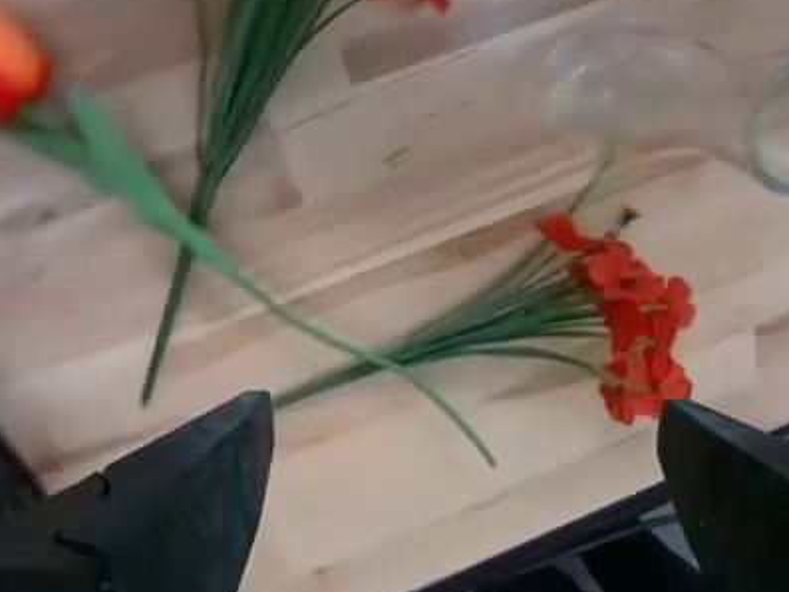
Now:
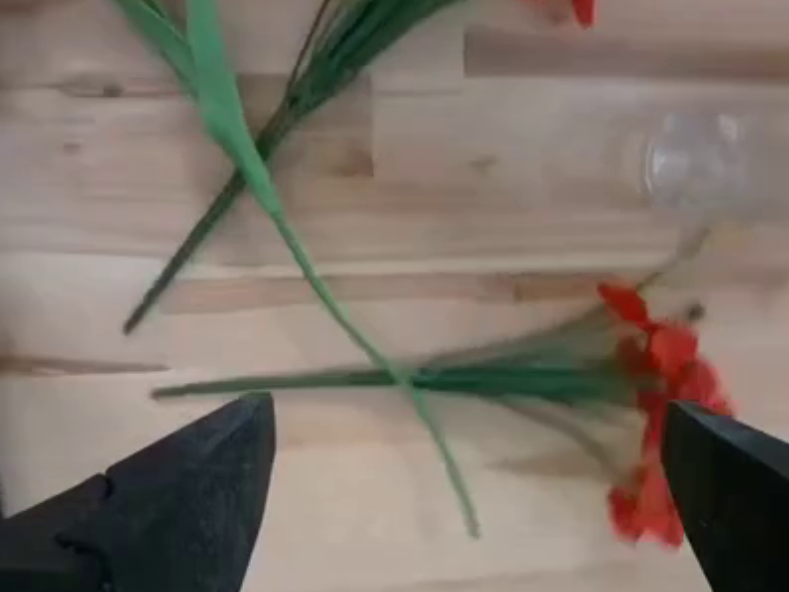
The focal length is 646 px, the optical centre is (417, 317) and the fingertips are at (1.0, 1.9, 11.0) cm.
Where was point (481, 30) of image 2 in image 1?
[356, 38]
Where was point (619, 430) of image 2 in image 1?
[589, 339]
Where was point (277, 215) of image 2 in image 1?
[227, 268]
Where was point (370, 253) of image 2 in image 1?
[325, 267]
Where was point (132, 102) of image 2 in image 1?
[68, 217]
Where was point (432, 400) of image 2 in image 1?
[419, 370]
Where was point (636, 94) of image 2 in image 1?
[516, 40]
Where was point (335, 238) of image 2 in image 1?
[290, 267]
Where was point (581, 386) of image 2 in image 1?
[545, 318]
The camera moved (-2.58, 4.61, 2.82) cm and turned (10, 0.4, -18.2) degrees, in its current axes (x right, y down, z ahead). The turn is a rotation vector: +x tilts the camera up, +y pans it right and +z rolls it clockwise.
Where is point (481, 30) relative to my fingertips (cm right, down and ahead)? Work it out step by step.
Same point in image 1: (356, 38)
Lens distortion: small
Corrected for the turn = (356, 38) rotated by (-10, -0.4, 18.2) degrees = (423, 157)
Disparity in y = 157 - 30 = 127 px
Pixels from centre = 157 - 317 = -160 px
Depth = (focal length · move down - pixels from centre · move ahead) / disparity = (646 · 4.61 - (-160) · 2.82) / 127 = (2978.06 - (-451.2)) / 127 = 3429.26 / 127 = 27.0 cm
Right of the camera = (x - centre x) · depth / focal length = (481 - 417) · 27.0 / 646 = 2.7 cm
Down from the camera = (y - centre y) · depth / focal length = (30 - 317) · 27.0 / 646 = -12.0 cm
Offset = (right, down, depth) - fingertips = (2.7, -12.0, 27.0) - (1.0, 1.9, 11.0) = (1.7, -13.9, 16.0) cm
Would the fingertips close on that exact spot? no
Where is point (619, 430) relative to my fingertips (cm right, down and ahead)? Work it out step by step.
Same point in image 1: (589, 339)
Lens distortion: small
Corrected for the turn = (589, 339) rotated by (-10, -0.4, 18.2) degrees = (555, 506)
Disparity in y = 506 - 430 = 76 px
Pixels from centre = 506 - 317 = 189 px
Depth = (focal length · move down - pixels from centre · move ahead) / disparity = (646 · 4.61 - 189 · 2.82) / 76 = (2978.06 - 532.98) / 76 = 2445.08 / 76 = 32.2 cm
Right of the camera = (x - centre x) · depth / focal length = (619 - 417) · 32.2 / 646 = 10.1 cm
Down from the camera = (y - centre y) · depth / focal length = (430 - 317) · 32.2 / 646 = 5.6 cm
Offset = (right, down, depth) - fingertips = (10.1, 5.6, 32.2) - (1.0, 1.9, 11.0) = (9.1, 3.7, 21.2) cm
Would the fingertips close on that exact spot? no
